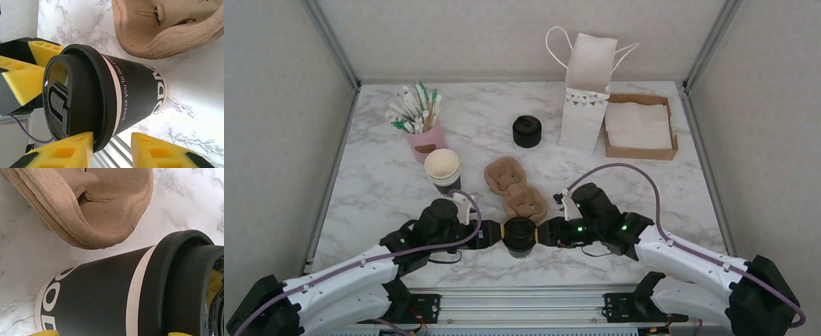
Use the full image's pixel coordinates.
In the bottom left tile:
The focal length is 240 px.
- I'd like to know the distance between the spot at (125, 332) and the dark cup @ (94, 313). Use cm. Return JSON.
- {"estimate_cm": 2.4}
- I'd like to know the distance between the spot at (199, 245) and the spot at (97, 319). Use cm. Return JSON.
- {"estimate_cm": 6.5}
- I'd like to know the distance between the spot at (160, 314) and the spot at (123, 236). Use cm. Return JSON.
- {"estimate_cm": 7.1}
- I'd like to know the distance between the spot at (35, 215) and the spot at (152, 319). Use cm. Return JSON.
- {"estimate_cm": 12.1}
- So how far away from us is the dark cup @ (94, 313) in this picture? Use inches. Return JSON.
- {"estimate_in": 5.0}
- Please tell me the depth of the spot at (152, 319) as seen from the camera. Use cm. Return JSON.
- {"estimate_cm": 9.9}
